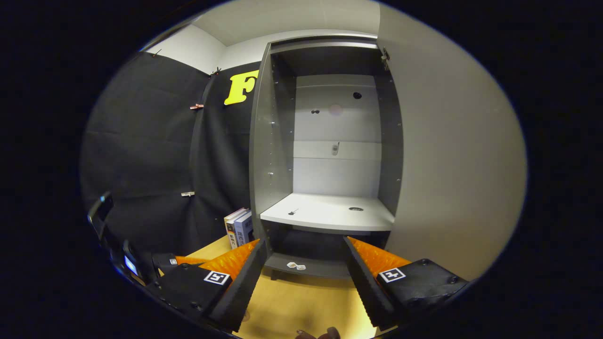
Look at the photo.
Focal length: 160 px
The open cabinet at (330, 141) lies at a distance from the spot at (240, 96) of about 29.6 inches.
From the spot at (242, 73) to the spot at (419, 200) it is 50.8 inches.
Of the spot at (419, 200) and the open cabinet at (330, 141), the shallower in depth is the spot at (419, 200).
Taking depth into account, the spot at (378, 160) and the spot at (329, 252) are 17.3 inches apart.
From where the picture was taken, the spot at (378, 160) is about 20.8 inches away.
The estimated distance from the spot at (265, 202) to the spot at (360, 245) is 13.3 inches.
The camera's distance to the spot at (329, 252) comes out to 19.4 inches.
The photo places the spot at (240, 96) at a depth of 33.5 inches.
